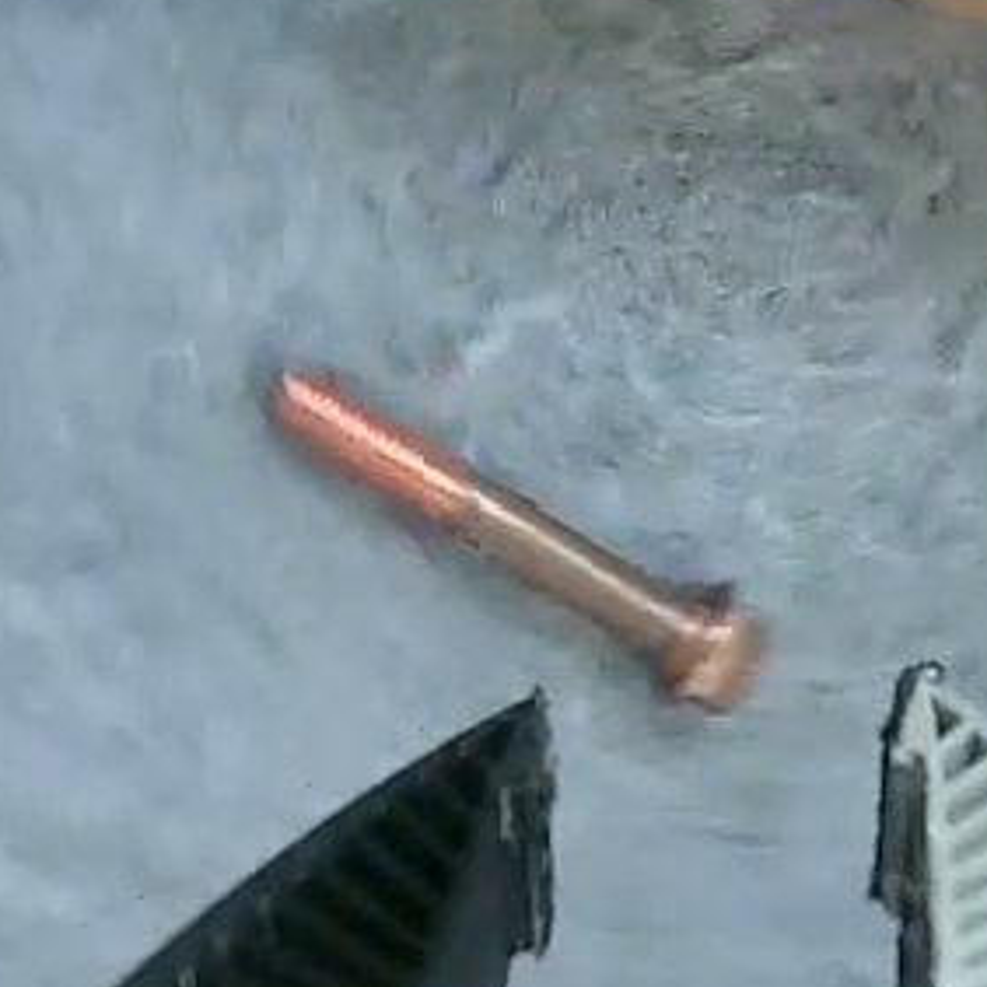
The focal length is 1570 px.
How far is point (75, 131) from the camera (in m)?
0.209
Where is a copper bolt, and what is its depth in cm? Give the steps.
Location: (705, 645)
Edge pixels: (295, 368), (755, 676)
Size in pixels = √((755 - 295)² + (676 - 368)²) = 554 px
True size ≈ 7.8 cm
Distance from the camera = focal length · true size / size in pixels = 1570 · 7.8 / 554 = 22.1 cm
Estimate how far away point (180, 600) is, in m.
0.220
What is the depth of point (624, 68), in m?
0.215
